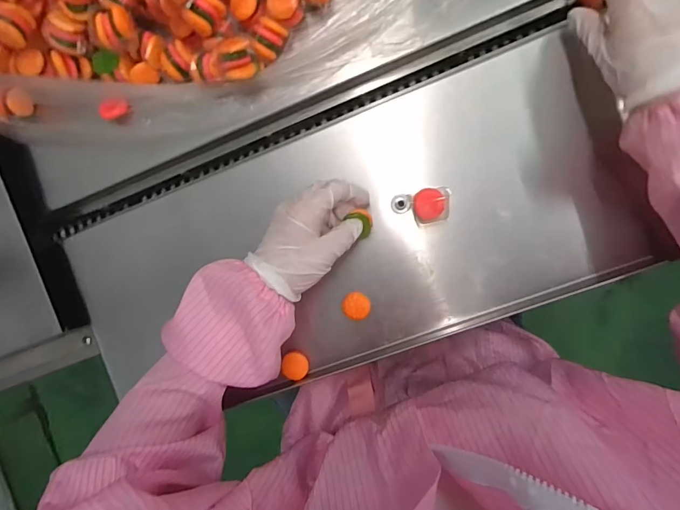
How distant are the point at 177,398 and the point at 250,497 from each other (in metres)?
0.094

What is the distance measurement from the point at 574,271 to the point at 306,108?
30.7 cm

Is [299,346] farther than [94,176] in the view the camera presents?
No

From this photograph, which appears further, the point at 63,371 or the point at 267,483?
the point at 63,371

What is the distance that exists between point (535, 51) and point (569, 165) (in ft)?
0.357

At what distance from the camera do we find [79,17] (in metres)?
0.366

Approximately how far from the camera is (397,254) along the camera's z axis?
0.414 m

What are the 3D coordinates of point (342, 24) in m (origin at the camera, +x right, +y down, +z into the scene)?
(0.002, -0.219, 0.382)

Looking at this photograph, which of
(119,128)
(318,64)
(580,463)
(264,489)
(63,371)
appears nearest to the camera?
(580,463)

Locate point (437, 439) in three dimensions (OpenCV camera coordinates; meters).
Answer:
(0.076, 0.145, 0.316)

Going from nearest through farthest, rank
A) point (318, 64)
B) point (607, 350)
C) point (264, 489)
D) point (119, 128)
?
point (264, 489), point (318, 64), point (119, 128), point (607, 350)

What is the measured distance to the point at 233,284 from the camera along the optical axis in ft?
1.024

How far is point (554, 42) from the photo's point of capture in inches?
14.39

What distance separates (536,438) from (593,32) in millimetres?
317

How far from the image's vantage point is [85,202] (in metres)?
0.457

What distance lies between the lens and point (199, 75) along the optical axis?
38.1 cm

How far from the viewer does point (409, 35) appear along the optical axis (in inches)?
14.93

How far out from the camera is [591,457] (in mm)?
254

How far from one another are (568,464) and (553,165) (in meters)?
0.259

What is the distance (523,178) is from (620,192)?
87mm

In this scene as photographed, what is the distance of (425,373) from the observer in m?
0.485

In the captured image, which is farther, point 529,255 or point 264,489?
point 529,255

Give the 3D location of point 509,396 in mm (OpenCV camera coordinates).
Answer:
(136, 114, 322)
